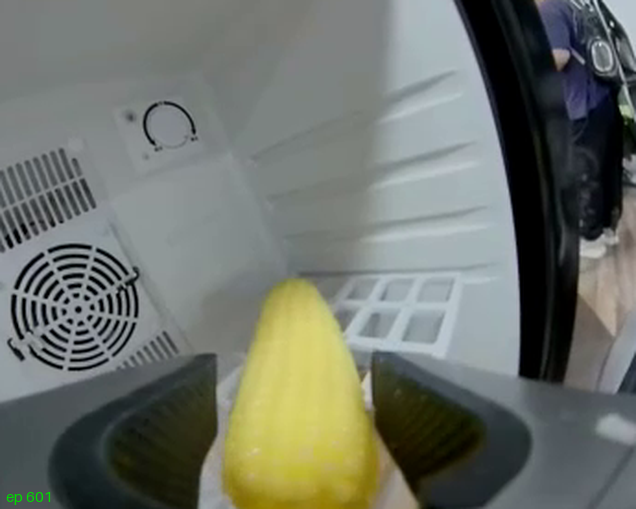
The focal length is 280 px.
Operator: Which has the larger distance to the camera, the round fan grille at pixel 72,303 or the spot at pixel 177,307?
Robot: Ranking the round fan grille at pixel 72,303 and the spot at pixel 177,307 by depth, the farther comes out as the spot at pixel 177,307.
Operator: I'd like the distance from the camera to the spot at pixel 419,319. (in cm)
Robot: The spot at pixel 419,319 lies at roughly 17.9 cm from the camera.
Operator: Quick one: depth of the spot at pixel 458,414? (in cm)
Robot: The spot at pixel 458,414 has a depth from the camera of 7.4 cm.
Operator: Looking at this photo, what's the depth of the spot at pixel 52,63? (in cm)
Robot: The scene depth at the spot at pixel 52,63 is 9.9 cm.
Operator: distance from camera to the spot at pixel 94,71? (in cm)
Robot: The scene depth at the spot at pixel 94,71 is 13.1 cm.
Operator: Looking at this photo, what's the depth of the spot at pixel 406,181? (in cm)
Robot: In this image, the depth of the spot at pixel 406,181 is roughly 17.6 cm.
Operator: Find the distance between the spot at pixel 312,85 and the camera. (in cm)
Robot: Measured from the camera, the spot at pixel 312,85 is 17.0 cm away.
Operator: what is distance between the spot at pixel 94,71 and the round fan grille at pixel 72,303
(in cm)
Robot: Between the spot at pixel 94,71 and the round fan grille at pixel 72,303, the distance is 16.2 cm.
